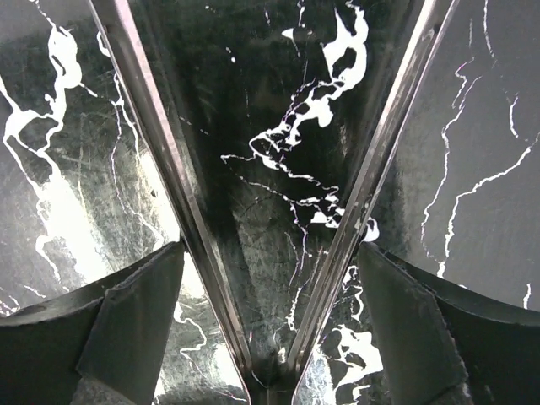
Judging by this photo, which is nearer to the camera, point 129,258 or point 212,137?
point 212,137

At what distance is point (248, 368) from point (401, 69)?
0.543 feet

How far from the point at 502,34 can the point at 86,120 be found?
0.528 feet

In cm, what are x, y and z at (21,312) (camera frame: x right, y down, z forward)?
(-5.8, 2.5, 7.5)

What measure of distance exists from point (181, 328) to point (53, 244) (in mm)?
75

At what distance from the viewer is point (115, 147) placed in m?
0.14

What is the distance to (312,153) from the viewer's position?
0.14 metres

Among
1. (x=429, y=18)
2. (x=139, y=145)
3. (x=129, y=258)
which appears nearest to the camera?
(x=429, y=18)

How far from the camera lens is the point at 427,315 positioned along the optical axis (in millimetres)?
83

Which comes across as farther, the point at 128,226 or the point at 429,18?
the point at 128,226

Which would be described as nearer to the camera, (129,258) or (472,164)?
(472,164)

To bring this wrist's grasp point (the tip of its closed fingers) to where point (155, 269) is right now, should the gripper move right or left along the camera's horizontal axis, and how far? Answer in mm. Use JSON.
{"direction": "left", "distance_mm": 40}

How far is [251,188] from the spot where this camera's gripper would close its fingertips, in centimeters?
2.9

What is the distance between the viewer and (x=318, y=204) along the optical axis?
0.474ft

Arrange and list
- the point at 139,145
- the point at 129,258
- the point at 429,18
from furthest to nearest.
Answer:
the point at 129,258 → the point at 139,145 → the point at 429,18

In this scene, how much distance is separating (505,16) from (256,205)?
0.12 m

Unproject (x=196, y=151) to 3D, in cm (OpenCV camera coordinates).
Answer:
(-3.2, -2.3, 13.7)

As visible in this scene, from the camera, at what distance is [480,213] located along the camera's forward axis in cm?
14.4

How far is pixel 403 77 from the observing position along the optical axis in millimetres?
124

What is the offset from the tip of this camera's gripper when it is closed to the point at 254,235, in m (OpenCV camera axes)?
(-0.007, -0.006, 0.002)

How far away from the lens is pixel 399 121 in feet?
0.43

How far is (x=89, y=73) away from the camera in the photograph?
0.413ft

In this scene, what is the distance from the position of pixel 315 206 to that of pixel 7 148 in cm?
13.4

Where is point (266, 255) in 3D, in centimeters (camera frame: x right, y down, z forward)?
(-0.3, 2.3, 15.5)

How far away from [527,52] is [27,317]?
17.3 cm

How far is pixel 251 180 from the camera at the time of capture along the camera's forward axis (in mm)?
141

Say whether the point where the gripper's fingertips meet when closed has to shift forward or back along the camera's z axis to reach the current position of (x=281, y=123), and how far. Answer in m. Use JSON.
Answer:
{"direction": "back", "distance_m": 0.018}
